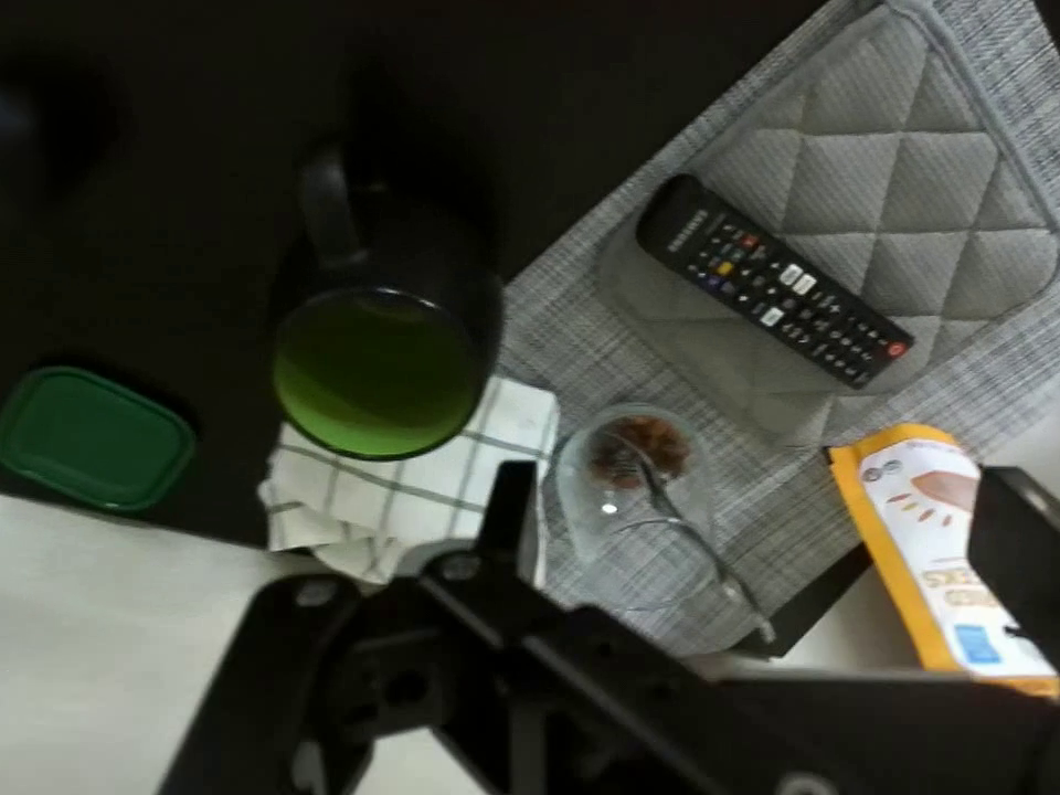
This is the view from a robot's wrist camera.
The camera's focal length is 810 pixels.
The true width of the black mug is 94 millimeters.
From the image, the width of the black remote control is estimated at 40 millimeters.
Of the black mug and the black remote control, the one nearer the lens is the black mug.
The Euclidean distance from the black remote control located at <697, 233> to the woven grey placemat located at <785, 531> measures 266 millimeters.
